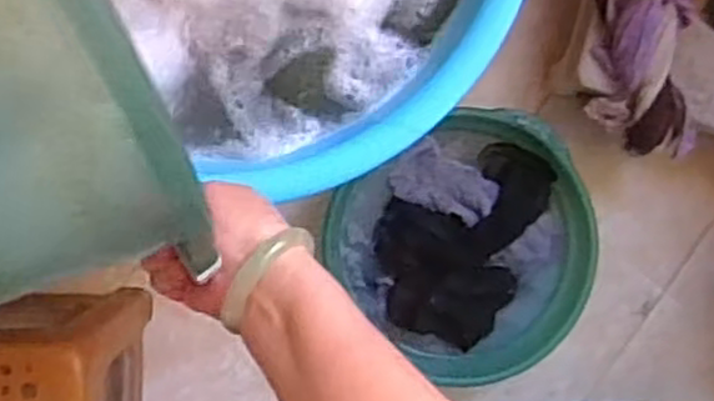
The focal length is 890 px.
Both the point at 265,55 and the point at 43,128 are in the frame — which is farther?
the point at 265,55

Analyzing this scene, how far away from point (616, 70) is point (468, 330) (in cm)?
37.5

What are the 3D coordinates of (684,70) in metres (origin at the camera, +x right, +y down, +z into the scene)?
(0.409, -0.162, 1.071)

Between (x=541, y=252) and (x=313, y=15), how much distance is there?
59.7 cm

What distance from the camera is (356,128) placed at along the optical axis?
63.7cm

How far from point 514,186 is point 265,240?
68.8 cm

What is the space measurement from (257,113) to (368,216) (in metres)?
0.510

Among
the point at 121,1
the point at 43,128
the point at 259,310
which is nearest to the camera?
the point at 43,128

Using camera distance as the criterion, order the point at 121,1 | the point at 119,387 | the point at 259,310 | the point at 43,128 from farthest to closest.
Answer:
the point at 119,387 > the point at 121,1 > the point at 259,310 > the point at 43,128

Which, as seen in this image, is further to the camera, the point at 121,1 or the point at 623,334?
the point at 623,334

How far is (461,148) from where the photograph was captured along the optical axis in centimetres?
114.1

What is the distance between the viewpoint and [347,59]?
0.639m

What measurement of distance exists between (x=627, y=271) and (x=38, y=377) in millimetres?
765

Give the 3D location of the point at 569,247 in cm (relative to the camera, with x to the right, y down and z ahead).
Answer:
(27.1, 6.0, 111.8)

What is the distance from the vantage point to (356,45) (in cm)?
63.8

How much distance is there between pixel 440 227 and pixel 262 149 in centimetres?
53.1

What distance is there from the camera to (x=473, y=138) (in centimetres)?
114.4

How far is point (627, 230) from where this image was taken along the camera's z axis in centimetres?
123.4

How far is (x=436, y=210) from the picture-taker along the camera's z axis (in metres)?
1.130

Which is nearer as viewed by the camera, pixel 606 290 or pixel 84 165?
pixel 84 165

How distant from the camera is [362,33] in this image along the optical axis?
0.639m

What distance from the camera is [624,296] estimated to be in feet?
4.096

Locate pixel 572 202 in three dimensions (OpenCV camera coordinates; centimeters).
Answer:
(27.3, 0.3, 110.8)
